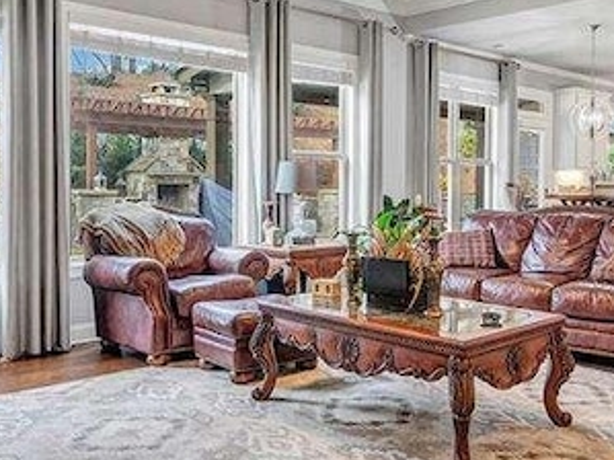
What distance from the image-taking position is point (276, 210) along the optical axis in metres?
6.26

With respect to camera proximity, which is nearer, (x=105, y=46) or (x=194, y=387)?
(x=194, y=387)

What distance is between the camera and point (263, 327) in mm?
3900

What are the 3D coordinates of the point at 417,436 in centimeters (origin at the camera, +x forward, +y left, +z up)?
(332, -51, -93)

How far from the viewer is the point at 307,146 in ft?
22.7

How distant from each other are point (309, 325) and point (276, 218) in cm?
274

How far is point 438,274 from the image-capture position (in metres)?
3.47

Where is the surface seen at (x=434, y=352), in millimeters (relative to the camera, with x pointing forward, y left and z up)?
(2976, -523, -496)

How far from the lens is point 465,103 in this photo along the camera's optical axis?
27.7 ft

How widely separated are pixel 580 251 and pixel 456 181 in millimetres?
3304

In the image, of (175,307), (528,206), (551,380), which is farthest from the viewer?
(528,206)

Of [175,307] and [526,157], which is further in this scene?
[526,157]

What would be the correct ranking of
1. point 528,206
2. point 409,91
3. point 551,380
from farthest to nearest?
point 528,206 → point 409,91 → point 551,380

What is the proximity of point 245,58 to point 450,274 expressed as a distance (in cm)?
248

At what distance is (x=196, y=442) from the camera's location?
10.9 feet

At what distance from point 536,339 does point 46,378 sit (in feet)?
9.41

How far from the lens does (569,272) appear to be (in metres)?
5.21

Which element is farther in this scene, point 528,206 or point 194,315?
point 528,206

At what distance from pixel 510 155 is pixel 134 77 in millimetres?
4800

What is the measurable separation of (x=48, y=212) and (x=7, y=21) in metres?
1.27

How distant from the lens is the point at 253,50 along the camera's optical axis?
613 centimetres

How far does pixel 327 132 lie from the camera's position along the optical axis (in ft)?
23.2

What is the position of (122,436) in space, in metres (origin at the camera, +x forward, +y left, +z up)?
(3.44, 0.82, -0.92)
